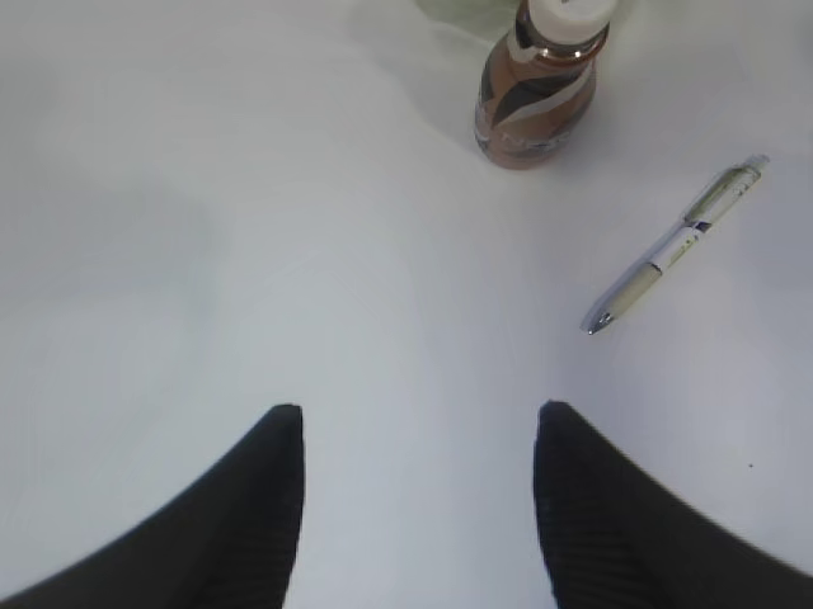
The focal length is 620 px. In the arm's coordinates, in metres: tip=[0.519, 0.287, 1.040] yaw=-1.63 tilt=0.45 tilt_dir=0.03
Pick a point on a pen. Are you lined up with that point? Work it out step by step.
Pen: pixel (734, 180)
Going straight down, the gripper lands at: (431, 369)
Offset right in the image ≈ 0.179 m
Offset up in the image ≈ 0.115 m
Image right, in the arm's axes = (cos(yaw), sin(yaw)) = (cos(-1.63), sin(-1.63)) = (-0.059, -0.998)
Image up, in the arm's axes = (-sin(yaw), cos(yaw)) = (0.998, -0.059)
Move = offset right · image right + offset up · image up = 0.179 · (-0.059, -0.998) + 0.115 · (0.998, -0.059) = (0.104, -0.185) m
Target = tip + move = (0.519, 0.287) + (0.104, -0.185) = (0.623, 0.102) m
Distance to move = √(0.104² + (-0.185)²) = 0.212 m
Lined up (within 0.02 m)? 0.212 ≥ 0.02, so no
